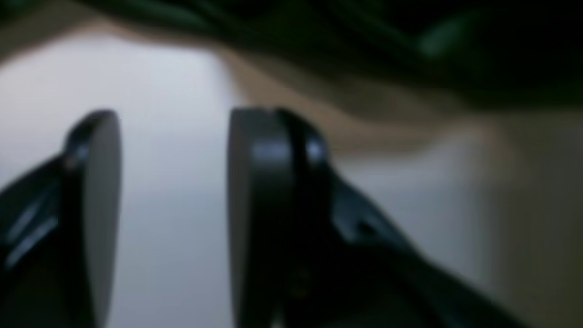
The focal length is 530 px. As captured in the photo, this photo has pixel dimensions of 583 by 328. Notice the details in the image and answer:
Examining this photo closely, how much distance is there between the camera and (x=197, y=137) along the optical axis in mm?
176

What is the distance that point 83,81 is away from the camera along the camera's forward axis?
0.17 meters

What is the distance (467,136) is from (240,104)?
0.257ft

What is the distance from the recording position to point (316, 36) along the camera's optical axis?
0.628ft

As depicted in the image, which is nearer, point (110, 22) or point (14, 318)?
point (14, 318)

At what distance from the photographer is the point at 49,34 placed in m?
0.18

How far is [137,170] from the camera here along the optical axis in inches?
6.56

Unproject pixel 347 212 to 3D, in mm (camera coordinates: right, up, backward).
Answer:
(8, -8, -86)

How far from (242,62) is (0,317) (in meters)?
0.14

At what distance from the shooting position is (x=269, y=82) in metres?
0.19

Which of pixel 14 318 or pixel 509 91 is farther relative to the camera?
pixel 509 91

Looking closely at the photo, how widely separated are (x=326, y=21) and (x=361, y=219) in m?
0.12

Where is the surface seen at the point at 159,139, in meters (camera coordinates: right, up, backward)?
(-0.045, 0.008, -0.172)

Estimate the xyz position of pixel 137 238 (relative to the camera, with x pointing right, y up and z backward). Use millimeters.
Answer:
(-48, -23, -158)

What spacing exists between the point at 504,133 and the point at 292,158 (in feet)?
0.44

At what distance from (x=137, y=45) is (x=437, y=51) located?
0.341ft

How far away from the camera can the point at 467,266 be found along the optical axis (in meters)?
0.18

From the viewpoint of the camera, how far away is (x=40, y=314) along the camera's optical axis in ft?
0.26

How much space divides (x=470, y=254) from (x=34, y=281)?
5.49 inches

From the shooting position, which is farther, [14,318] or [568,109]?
[568,109]

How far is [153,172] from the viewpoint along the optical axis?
168mm
